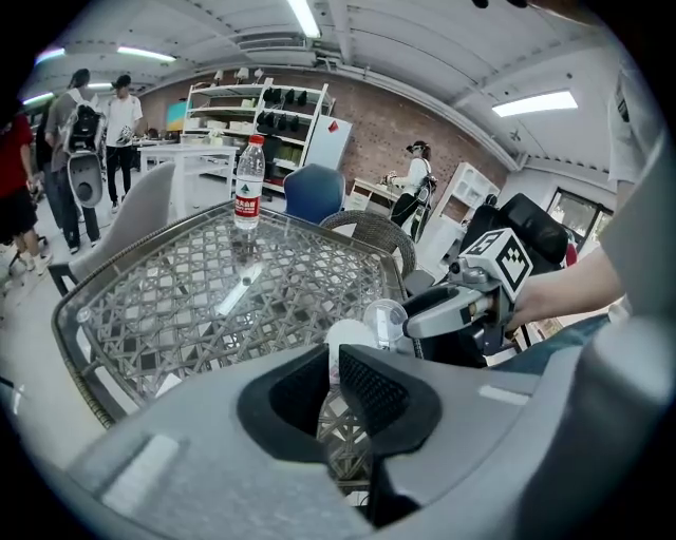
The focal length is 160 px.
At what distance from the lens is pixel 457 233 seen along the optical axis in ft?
8.289

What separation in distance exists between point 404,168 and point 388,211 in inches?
35.76

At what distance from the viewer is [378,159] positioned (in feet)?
8.640

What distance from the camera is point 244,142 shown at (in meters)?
2.203

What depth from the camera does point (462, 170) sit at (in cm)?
222.6

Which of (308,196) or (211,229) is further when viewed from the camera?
(308,196)

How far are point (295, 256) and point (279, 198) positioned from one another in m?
2.733

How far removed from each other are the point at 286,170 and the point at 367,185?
1.573 meters

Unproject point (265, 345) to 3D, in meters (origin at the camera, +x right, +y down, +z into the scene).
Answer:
(-0.099, 0.112, 0.199)

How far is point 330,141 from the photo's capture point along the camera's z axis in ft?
6.825

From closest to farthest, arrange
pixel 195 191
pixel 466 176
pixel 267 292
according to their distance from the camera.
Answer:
pixel 267 292 → pixel 195 191 → pixel 466 176

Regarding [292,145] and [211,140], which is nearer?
[211,140]

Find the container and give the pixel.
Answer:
(349, 338)

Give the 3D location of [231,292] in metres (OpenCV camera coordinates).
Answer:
(-0.181, 0.046, 0.245)

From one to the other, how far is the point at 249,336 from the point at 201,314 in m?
0.086

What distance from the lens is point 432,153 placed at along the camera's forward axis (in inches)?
93.38

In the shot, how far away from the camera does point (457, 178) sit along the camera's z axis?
232.9cm

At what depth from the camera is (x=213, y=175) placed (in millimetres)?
2717
